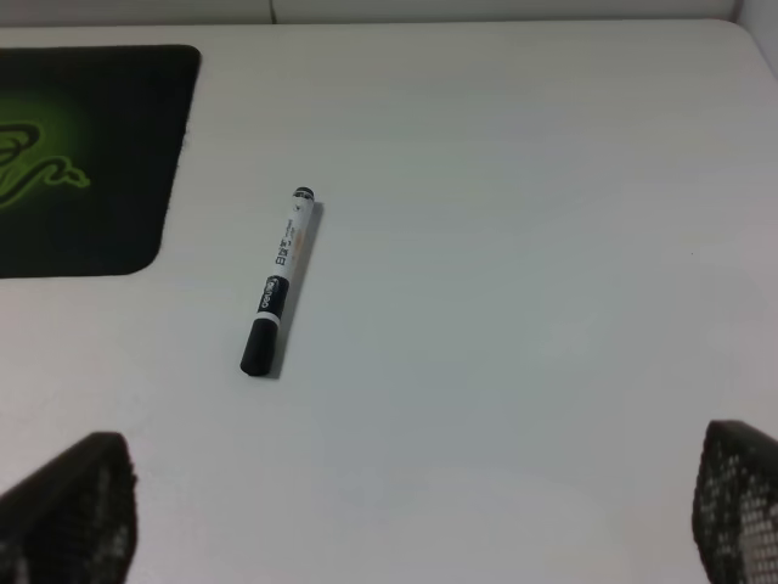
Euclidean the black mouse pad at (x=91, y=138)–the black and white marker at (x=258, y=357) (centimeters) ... 23.9
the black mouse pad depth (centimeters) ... 53.5
